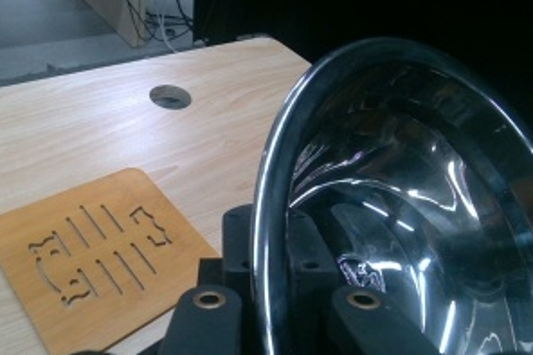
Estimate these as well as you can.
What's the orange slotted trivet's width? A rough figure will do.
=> About 138 mm
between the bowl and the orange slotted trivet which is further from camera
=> The orange slotted trivet
